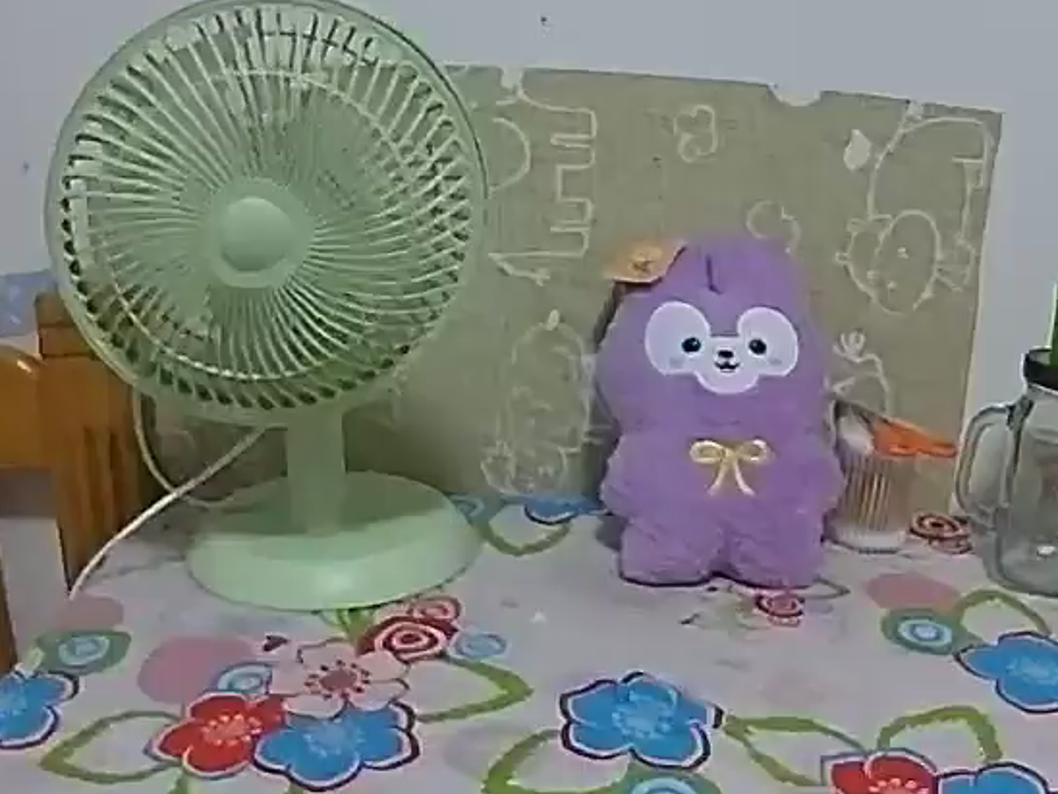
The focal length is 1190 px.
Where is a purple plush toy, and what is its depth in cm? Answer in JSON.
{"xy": [711, 364], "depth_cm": 68.7}
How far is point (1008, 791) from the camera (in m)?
0.509
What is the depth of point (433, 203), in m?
0.530
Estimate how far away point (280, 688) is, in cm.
54.8
